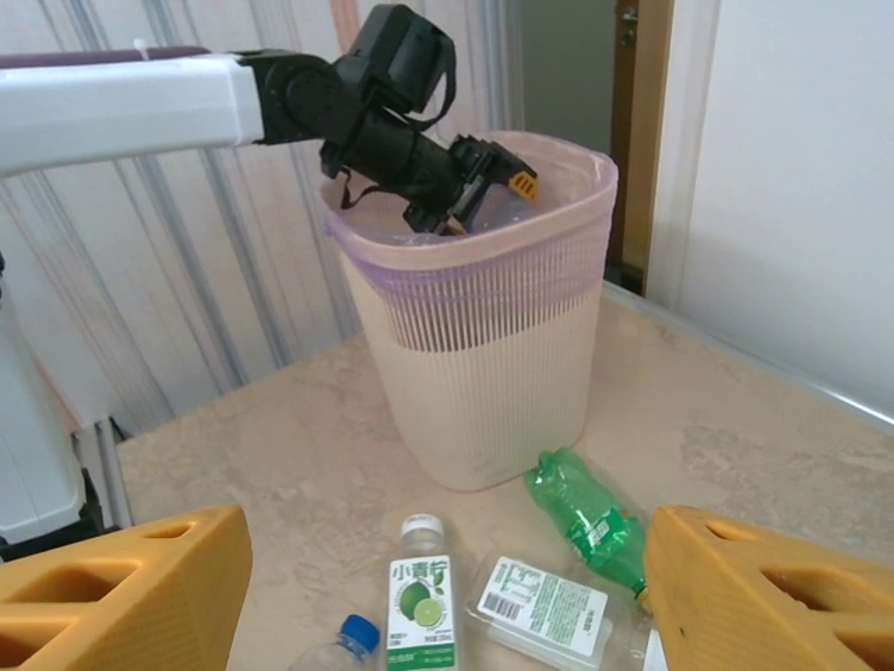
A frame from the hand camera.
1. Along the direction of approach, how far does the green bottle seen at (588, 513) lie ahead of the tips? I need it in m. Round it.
Approximately 0.29 meters.
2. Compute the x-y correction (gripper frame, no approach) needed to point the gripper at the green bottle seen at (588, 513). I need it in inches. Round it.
Right by 5 inches; down by 11 inches.
